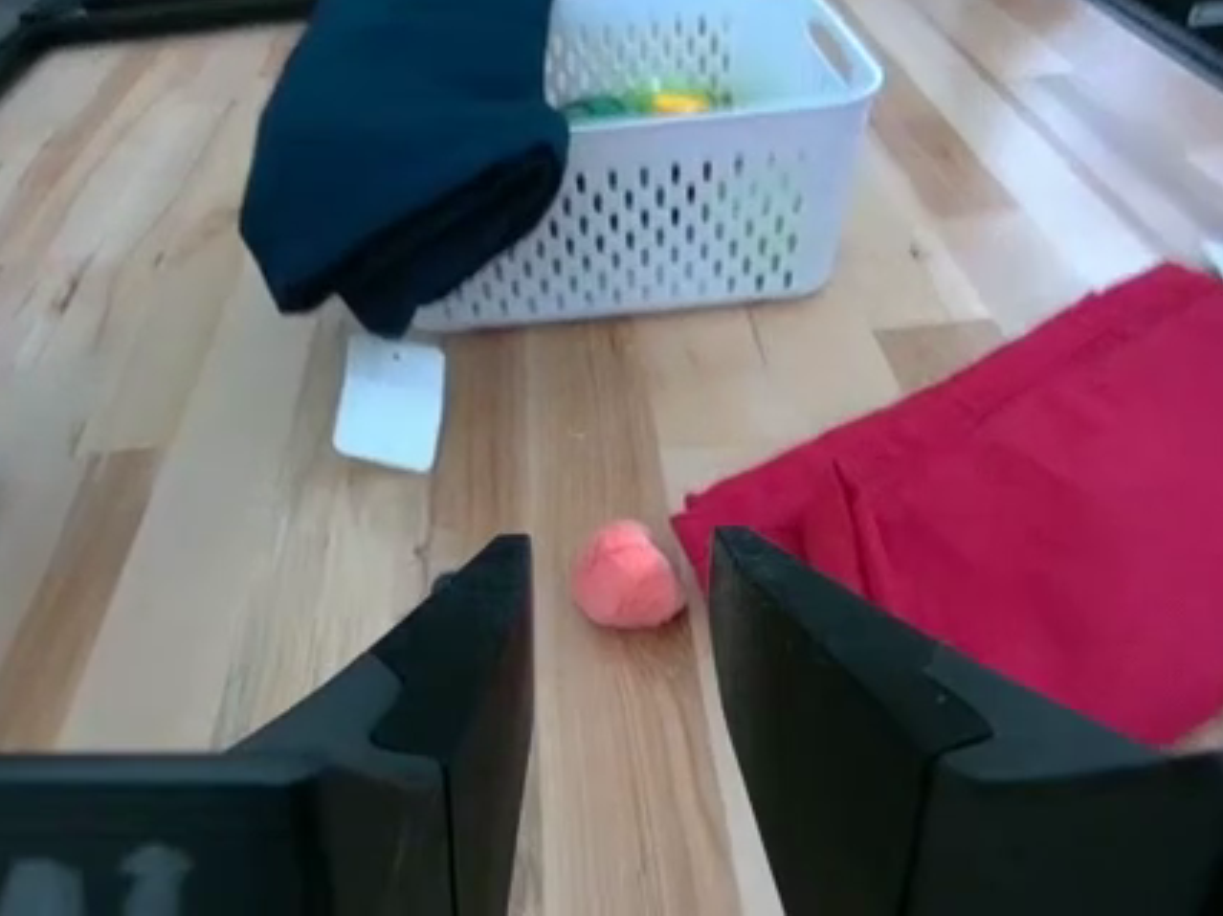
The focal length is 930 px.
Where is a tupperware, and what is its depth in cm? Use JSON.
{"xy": [678, 147], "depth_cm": 31.6}
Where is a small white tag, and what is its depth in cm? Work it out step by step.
Location: (391, 406)
Endpoints: (340, 396), (442, 410)
Apparent size = sqrt((442 - 340)^2 + (410 - 396)^2) = 103 px
Physical size ≈ 3.6 cm
Distance = focal length * physical size / apparent size = 930 * 3.6 / 103 = 32.5 cm
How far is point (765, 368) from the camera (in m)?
0.343
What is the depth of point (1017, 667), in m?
0.232
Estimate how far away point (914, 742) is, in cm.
6.0
